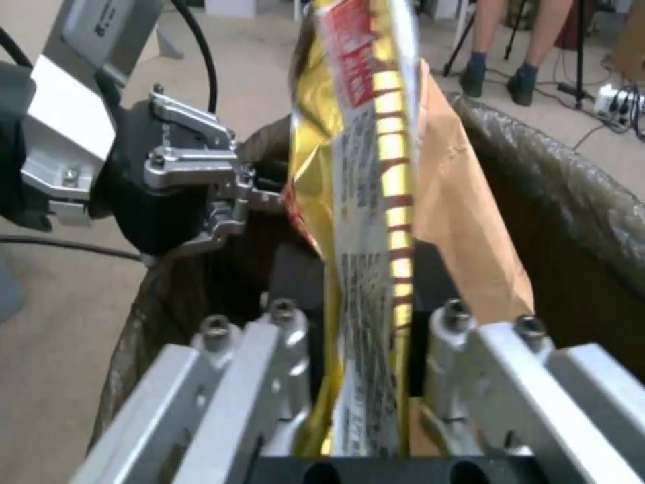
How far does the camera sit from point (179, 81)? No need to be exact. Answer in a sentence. From where the picture was taken, point (179, 81) is about 1.5 metres away.
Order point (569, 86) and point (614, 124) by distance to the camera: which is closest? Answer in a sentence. Point (569, 86) and point (614, 124) differ in depth, and the closer of them is point (614, 124).
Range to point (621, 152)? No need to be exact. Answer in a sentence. The distance from the camera to point (621, 152) is 1.4 metres.
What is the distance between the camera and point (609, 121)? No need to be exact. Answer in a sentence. Looking through the camera, point (609, 121) is about 1.6 metres away.
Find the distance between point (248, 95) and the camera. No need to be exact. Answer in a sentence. The range from the camera to point (248, 95) is 1.5 metres.
